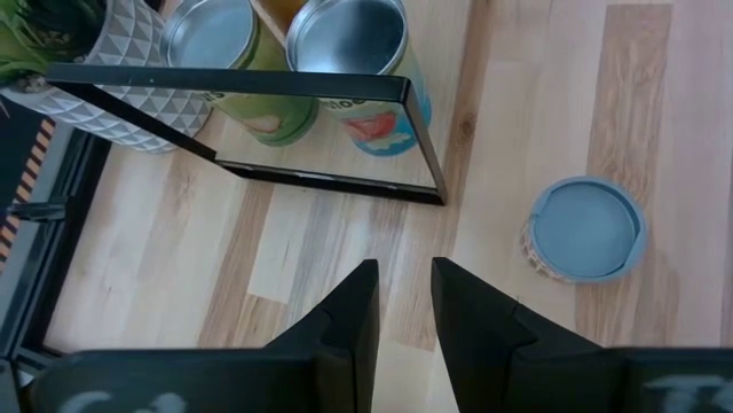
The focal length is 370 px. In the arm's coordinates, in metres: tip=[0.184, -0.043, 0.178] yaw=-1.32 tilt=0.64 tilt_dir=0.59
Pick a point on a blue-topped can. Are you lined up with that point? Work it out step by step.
Blue-topped can: at (584, 233)
Where the gripper would land if it went straight down: (443, 294)
Error right in the image ≈ 0.092 m
Error up in the image ≈ 0.034 m
Image right, in the arm's axes = (cos(yaw), sin(yaw)) = (cos(-1.32), sin(-1.32)) = (0.248, -0.969)
Image up, in the arm's axes = (-sin(yaw), cos(yaw)) = (0.969, 0.248)
Move = error right × image right + error up × image up = 0.092 × (0.248, -0.969) + 0.034 × (0.969, 0.248) = (0.056, -0.081) m
Target = tip + move = (0.184, -0.043) + (0.056, -0.081) = (0.240, -0.124) m
Length of the move = √(0.056² + (-0.081)²) = 0.098 m
Lined up (within 0.02 m)? 0.098 ≥ 0.02, so no
